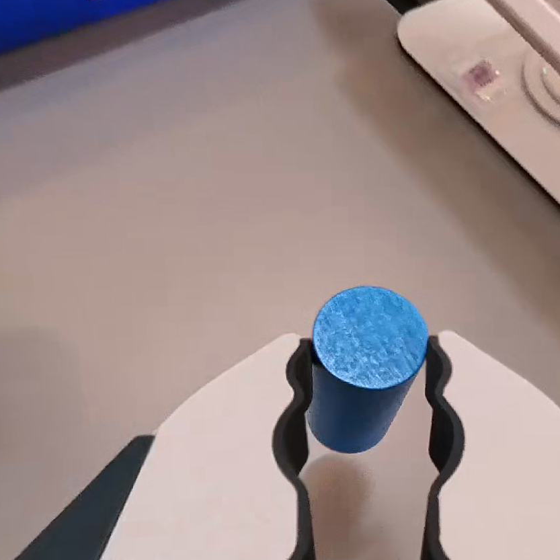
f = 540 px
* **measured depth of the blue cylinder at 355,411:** 0.144 metres
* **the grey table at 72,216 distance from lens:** 0.299 metres
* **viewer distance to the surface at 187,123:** 0.335 metres
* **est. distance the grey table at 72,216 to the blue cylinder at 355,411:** 0.205 metres
